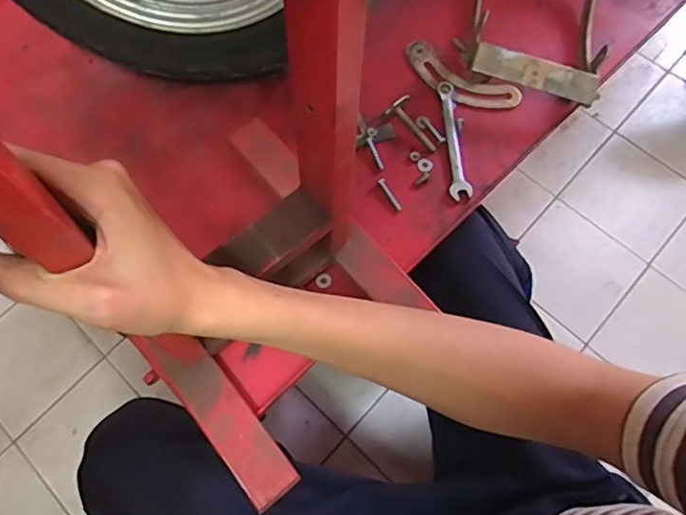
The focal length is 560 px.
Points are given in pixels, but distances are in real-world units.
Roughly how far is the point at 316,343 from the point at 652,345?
35.77 inches

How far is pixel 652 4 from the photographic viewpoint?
2.207 feet

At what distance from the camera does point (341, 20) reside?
23.9 cm

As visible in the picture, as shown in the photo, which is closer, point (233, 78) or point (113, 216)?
point (113, 216)

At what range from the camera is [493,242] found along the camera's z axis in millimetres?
612

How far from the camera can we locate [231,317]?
0.975ft

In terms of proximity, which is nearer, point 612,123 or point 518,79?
point 518,79

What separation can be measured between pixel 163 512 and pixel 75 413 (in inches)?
21.26

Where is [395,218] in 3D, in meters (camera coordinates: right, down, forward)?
(0.050, -0.039, 0.559)

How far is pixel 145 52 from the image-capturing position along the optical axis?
554 mm

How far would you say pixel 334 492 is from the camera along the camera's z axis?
1.836 ft

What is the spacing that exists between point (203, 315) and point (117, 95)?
1.388 ft

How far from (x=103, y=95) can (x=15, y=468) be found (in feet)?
2.271

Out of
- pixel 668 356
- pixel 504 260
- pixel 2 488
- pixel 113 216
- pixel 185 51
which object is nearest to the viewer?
pixel 113 216

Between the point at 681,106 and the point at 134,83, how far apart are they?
115.3cm

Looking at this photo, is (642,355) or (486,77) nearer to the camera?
(486,77)

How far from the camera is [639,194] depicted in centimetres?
115.5

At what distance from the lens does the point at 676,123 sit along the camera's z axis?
1.234 metres

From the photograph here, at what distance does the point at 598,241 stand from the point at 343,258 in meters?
0.776

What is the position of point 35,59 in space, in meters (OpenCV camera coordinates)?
(-0.366, -0.235, 0.629)

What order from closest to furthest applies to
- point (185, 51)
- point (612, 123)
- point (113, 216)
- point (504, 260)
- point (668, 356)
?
point (113, 216) → point (185, 51) → point (504, 260) → point (668, 356) → point (612, 123)

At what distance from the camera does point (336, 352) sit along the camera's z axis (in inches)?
12.70

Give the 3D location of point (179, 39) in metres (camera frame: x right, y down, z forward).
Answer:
(-0.166, -0.220, 0.543)
